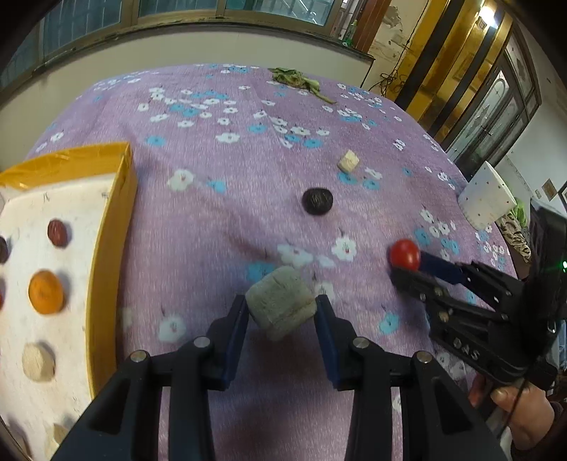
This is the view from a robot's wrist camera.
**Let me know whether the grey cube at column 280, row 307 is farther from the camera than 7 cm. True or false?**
true

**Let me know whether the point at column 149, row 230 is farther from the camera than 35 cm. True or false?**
false

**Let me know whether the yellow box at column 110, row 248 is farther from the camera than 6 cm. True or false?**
true

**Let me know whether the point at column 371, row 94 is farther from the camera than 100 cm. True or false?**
false

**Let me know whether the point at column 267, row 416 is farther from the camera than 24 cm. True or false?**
false

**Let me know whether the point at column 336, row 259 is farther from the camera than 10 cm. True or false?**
true

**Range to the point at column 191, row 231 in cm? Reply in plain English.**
I'd estimate 15.1 cm.

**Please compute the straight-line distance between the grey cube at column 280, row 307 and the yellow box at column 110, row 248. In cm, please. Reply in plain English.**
Just about 10.7 cm.

